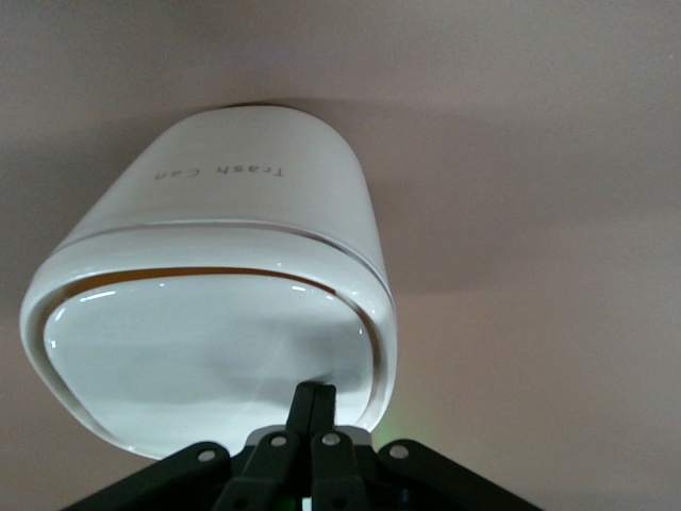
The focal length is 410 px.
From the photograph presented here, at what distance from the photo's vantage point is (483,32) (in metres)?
0.20

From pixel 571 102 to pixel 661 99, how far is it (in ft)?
0.17

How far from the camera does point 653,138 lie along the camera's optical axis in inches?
9.61

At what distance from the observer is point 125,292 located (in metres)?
0.12

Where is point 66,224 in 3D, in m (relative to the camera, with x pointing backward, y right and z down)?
(-0.267, -0.183, -0.021)

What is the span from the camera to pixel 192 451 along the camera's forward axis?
0.10 m

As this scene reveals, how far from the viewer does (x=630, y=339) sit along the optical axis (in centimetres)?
36.7

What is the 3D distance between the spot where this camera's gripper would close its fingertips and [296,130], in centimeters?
11.9

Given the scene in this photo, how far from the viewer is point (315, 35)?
0.664 feet

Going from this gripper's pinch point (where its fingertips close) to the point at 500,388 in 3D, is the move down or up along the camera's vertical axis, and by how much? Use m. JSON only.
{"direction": "down", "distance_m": 0.079}

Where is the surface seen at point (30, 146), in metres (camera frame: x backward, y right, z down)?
(-0.233, -0.180, -0.063)

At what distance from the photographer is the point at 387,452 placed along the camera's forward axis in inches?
4.11

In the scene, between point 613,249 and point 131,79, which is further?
point 613,249

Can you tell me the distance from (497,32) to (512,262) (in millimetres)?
160

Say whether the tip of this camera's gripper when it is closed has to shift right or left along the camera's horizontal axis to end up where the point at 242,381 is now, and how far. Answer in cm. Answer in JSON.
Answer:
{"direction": "left", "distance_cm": 2.7}

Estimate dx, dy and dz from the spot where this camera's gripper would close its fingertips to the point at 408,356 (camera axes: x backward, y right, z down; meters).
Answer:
(-0.215, 0.066, 0.037)

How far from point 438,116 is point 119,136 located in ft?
0.59

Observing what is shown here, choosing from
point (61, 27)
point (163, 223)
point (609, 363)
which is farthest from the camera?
point (609, 363)

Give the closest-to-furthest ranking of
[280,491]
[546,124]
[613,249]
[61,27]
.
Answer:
[280,491], [61,27], [546,124], [613,249]

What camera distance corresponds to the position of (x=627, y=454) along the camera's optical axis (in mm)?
515

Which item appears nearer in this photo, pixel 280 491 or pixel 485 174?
pixel 280 491

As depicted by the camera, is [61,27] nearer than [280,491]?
No

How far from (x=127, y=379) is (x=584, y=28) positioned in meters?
0.26

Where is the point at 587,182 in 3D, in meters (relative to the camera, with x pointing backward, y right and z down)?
(-0.262, 0.156, -0.048)

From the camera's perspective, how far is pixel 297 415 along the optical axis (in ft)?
0.42

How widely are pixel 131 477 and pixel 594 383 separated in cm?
44.3

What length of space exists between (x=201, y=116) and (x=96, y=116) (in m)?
0.06
